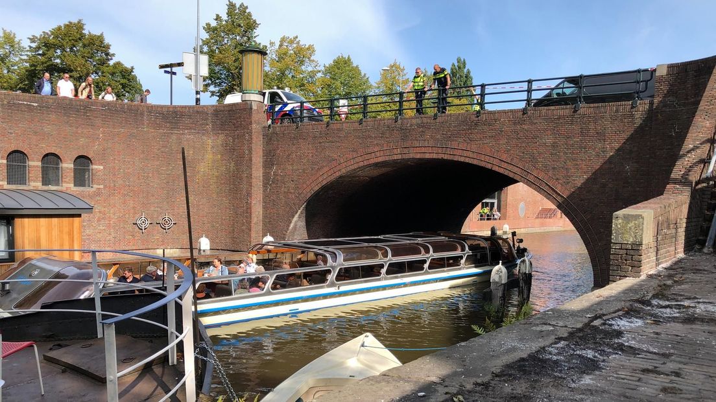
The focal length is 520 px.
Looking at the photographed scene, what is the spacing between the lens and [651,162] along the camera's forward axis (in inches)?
531

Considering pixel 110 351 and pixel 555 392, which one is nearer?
pixel 110 351

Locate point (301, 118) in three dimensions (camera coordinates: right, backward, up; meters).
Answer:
(-2.20, -20.08, 3.18)

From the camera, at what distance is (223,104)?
20.8 m

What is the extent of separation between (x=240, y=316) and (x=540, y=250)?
24998 millimetres

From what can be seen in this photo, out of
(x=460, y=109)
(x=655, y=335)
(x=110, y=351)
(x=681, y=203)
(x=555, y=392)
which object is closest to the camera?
(x=110, y=351)

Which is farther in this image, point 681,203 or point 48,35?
point 48,35

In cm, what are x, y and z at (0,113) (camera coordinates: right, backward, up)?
(-1207, -1750, 297)

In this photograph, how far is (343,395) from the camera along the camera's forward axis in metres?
3.93

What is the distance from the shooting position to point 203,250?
66.1 feet

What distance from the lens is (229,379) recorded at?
29.5 feet

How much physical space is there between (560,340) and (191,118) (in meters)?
18.3

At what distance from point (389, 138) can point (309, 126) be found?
3.55m

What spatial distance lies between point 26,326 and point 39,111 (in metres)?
15.3

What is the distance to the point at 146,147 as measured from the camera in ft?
66.2

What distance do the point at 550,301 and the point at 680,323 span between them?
1174 centimetres

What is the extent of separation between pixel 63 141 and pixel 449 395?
19.0m

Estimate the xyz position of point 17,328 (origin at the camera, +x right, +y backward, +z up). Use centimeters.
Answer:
(-366, -556, -137)

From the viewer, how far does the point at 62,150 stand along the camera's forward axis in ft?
61.3

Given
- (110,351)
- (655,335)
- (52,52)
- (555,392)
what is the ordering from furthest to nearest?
1. (52,52)
2. (655,335)
3. (555,392)
4. (110,351)

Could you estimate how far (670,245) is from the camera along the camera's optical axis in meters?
9.49

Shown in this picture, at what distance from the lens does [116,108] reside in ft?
64.4

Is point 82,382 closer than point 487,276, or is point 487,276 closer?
point 82,382
